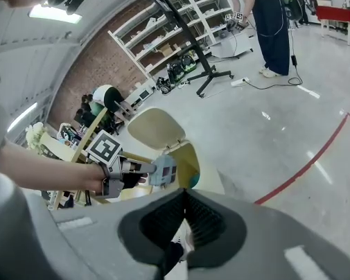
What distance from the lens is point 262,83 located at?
2.752 feet

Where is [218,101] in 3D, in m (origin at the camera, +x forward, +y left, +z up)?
(1.101, -0.500, 0.454)

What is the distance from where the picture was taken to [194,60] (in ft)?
7.40

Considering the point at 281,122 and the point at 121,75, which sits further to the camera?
the point at 121,75

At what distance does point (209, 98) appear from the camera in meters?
1.22

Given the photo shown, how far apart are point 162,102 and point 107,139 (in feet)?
6.41

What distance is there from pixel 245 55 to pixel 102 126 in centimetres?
348.7

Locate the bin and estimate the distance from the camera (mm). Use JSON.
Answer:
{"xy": [192, 165], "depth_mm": 684}

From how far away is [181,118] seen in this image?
4.366 ft

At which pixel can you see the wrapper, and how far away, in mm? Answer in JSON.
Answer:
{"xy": [164, 169], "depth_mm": 346}

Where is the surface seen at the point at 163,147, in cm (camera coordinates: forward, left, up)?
(52.0, 5.5, -3.6)

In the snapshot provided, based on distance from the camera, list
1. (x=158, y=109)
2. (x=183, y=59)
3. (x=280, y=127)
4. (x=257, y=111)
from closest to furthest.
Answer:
1. (x=158, y=109)
2. (x=280, y=127)
3. (x=257, y=111)
4. (x=183, y=59)

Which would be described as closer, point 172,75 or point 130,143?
point 130,143

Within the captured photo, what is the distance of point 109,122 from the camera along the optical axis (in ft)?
8.07

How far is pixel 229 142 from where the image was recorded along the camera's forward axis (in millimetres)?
759

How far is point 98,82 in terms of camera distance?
8.868 ft

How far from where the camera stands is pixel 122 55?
2.39m

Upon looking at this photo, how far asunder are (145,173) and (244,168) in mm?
615

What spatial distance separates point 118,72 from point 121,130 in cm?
176.3
